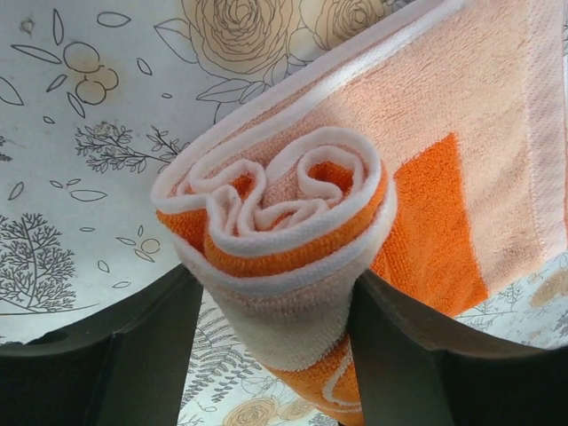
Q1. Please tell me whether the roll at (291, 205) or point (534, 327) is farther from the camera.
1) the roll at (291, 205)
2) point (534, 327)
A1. 2

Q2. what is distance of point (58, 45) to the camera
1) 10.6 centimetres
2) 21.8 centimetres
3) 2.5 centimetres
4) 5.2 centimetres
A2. 1

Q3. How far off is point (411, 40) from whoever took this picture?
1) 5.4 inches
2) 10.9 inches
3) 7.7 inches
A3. 1

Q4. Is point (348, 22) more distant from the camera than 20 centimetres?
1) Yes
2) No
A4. 2

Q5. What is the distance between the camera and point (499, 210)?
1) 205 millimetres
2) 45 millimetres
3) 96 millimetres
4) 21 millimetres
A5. 1

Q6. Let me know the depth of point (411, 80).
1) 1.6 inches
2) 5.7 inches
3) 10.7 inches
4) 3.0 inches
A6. 2

